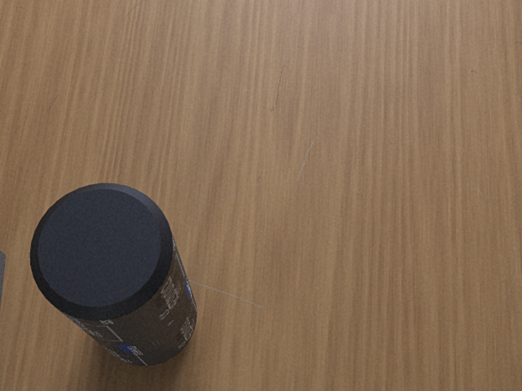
Question: camera distance: the spot at (142, 267) less than the spot at (413, 76)?
a. No b. Yes
Answer: b

Question: Judging by depth only, is the spot at (63, 312) nearer to the viewer than the spot at (194, 1)?
a. Yes b. No
Answer: a

Question: The spot at (491, 61) closer than the can located at (115, 272)?
a. Yes b. No
Answer: b

Question: The spot at (51, 322) is how far from the camera?
a. 134.2cm b. 246.4cm c. 39.8cm d. 73.1cm
Answer: c

Question: Tell me if the spot at (146, 298) is nearer to the camera than 64cm.
a. Yes b. No
Answer: a

Question: dist the spot at (63, 312) to the spot at (146, 298)?
a. 1.6cm b. 3.1cm
Answer: b

